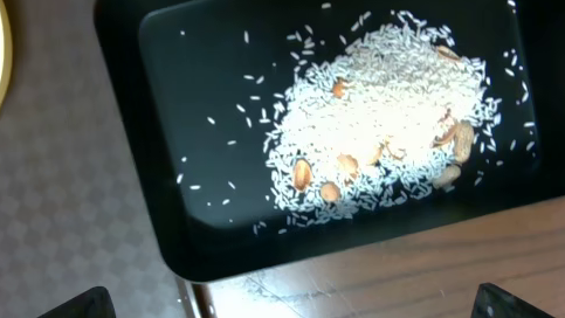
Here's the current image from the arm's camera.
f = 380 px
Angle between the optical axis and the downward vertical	3 degrees
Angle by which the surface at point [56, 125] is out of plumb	90 degrees
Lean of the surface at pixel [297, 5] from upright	89 degrees
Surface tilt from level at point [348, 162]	6 degrees
